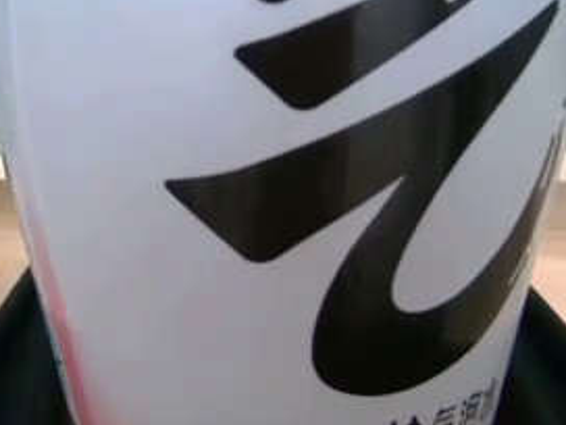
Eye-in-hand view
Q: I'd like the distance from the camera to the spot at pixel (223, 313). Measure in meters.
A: 0.065m
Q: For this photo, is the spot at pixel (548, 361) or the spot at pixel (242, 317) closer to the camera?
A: the spot at pixel (242, 317)
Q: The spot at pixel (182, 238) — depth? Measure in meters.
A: 0.062m
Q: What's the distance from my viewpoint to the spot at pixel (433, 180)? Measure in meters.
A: 0.064m
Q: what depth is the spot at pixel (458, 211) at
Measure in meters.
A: 0.067m
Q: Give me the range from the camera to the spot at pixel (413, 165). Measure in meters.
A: 0.063m
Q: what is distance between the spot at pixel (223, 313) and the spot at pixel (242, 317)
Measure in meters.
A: 0.002m
